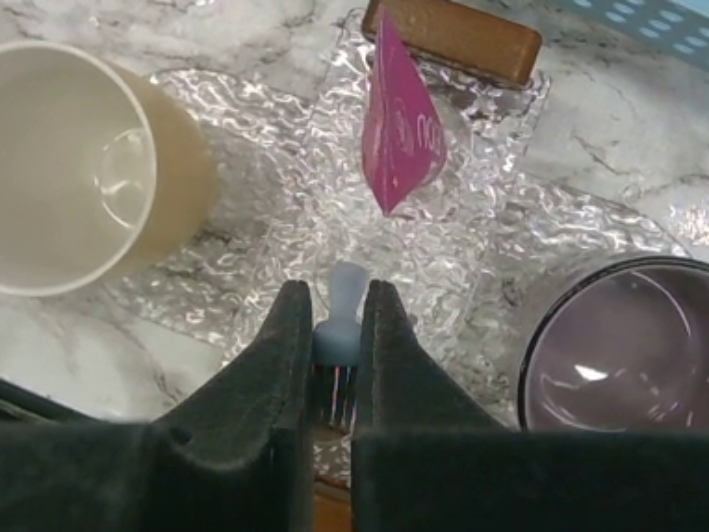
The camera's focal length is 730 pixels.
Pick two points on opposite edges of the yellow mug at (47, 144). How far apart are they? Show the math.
Physical size ≈ 7.9 cm
Opposite edges: (41, 296), (52, 46)
Size in pixels = √((52 - 41)² + (296 - 46)²) = 250 px
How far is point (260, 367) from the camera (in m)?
0.098
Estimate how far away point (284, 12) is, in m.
0.326
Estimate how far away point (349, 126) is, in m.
0.256
